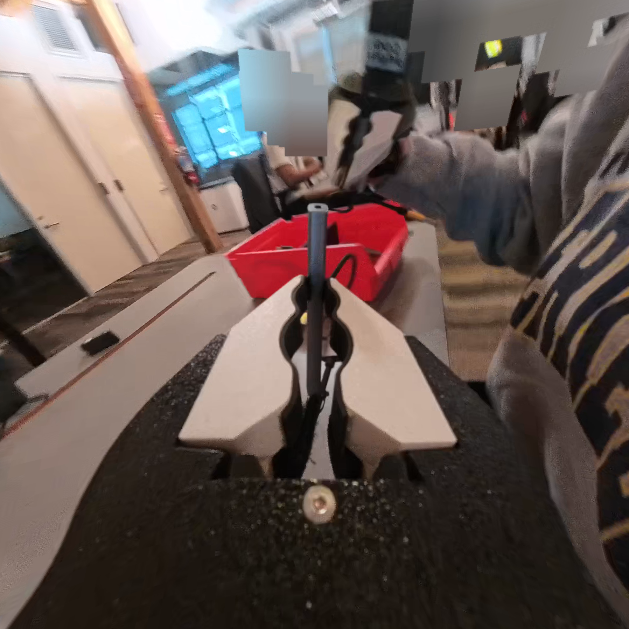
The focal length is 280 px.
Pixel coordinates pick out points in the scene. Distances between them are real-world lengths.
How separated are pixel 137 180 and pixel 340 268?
5172mm

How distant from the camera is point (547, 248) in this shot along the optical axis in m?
0.351

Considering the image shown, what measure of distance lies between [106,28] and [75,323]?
2894 millimetres

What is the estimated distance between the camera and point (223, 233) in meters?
4.844

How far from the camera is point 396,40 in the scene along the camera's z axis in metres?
0.251

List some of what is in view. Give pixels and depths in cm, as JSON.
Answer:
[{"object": "bench", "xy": [154, 336], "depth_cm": 55.4}, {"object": "grey hub", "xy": [315, 263], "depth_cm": 12.9}]

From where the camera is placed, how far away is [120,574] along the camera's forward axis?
43 mm

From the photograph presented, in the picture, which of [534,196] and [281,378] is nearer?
[281,378]

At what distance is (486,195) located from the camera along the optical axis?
0.356 metres

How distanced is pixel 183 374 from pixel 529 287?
0.333 meters

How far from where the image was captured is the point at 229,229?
477.8 cm

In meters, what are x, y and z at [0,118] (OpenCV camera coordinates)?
(-3.317, -2.070, 2.946)

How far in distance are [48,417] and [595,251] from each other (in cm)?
66.5

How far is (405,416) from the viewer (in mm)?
70

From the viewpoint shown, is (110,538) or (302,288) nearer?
(110,538)

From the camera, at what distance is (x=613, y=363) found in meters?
0.172

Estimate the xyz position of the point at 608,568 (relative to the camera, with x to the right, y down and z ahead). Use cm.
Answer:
(18.1, 15.6, 17.6)

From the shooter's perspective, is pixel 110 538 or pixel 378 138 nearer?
pixel 110 538
